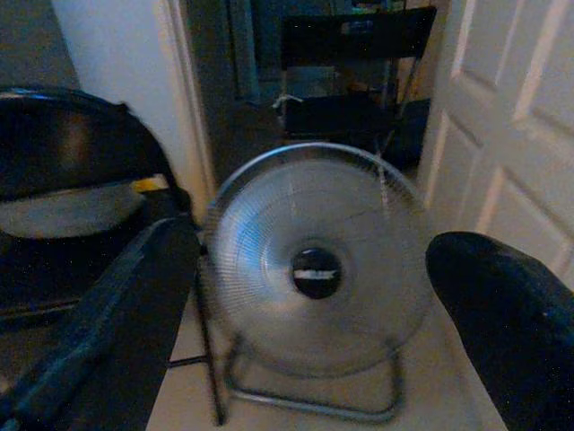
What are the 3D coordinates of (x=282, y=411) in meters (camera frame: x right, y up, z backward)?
(-0.012, -0.444, -0.810)

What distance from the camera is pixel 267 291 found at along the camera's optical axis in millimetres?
641

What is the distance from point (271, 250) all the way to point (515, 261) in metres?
0.56

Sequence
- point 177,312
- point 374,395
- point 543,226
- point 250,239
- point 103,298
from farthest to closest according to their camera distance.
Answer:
point 374,395, point 250,239, point 543,226, point 177,312, point 103,298

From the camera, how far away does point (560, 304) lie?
0.06m

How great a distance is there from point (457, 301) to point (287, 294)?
0.56 metres

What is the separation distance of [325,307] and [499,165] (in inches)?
14.76

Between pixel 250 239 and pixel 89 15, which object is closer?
pixel 250 239

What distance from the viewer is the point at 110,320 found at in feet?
0.20

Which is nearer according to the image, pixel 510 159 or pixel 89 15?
pixel 510 159

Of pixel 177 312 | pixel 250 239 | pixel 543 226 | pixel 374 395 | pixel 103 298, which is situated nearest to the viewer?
pixel 103 298

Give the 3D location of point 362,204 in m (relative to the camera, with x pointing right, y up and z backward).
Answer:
(0.123, 0.014, -0.592)

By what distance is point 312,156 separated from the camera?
58.5cm

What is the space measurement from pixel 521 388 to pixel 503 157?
2.005 feet

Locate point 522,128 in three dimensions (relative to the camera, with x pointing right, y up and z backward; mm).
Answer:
(349, 125, -536)

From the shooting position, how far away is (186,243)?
0.323 ft

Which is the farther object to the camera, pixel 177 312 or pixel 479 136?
pixel 479 136

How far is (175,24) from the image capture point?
3.121 ft

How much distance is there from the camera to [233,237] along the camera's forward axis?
2.041ft

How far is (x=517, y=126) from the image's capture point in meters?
0.55

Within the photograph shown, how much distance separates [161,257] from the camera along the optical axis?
0.08 metres

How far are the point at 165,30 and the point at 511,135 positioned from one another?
850 millimetres

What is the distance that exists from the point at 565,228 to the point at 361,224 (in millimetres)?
267
